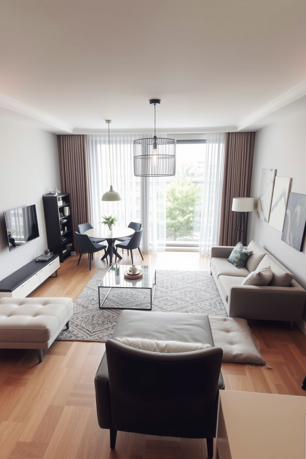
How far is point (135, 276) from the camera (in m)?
3.78
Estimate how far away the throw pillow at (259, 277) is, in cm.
312.3
